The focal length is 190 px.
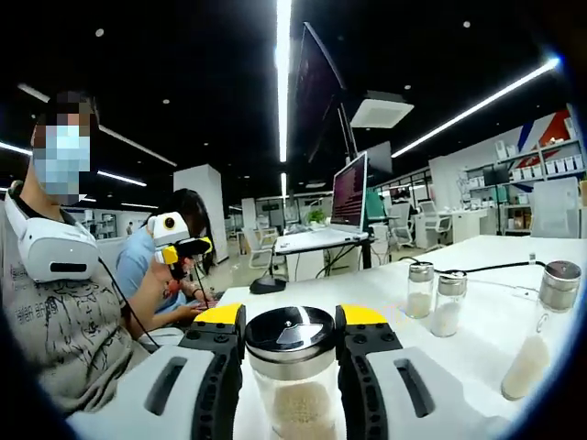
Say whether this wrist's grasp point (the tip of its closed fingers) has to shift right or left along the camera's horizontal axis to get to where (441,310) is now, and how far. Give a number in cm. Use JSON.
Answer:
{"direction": "right", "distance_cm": 19.2}

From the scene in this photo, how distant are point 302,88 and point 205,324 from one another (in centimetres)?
87.9

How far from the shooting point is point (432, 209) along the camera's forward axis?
113.99 inches

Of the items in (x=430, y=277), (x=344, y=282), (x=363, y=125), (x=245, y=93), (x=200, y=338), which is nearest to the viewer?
(x=200, y=338)

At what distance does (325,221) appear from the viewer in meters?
3.095

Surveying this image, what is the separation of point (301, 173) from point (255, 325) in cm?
553.8

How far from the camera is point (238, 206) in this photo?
547.5 cm

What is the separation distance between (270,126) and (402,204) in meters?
2.781

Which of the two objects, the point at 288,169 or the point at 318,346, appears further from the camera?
the point at 288,169

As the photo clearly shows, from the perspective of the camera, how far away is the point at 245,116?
3039mm

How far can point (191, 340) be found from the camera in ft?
0.192

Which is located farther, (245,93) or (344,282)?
(245,93)

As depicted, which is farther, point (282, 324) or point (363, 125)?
point (363, 125)

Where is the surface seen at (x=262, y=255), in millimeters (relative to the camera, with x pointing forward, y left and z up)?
(2831, 434, -543)

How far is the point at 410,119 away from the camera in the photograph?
10.001ft

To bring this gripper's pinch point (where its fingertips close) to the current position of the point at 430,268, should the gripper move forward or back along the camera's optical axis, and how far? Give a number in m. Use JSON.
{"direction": "forward", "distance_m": 0.111}

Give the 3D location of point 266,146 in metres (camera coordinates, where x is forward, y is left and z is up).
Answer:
(4.327, 0.601, 1.724)

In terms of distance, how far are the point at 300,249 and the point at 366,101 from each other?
283.8 cm

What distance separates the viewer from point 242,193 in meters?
5.482

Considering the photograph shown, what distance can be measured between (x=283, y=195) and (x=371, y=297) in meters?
5.186

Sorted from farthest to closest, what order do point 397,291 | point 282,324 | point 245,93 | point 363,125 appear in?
point 363,125
point 245,93
point 397,291
point 282,324

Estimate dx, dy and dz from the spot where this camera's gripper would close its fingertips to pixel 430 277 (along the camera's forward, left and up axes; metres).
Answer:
(0.107, -0.205, -0.036)

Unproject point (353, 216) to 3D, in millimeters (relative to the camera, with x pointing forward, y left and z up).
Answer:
(581, -192, 7)

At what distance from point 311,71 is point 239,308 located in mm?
725

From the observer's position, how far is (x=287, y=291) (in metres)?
0.481

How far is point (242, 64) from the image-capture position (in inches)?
70.48

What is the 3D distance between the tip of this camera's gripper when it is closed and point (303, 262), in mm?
1916
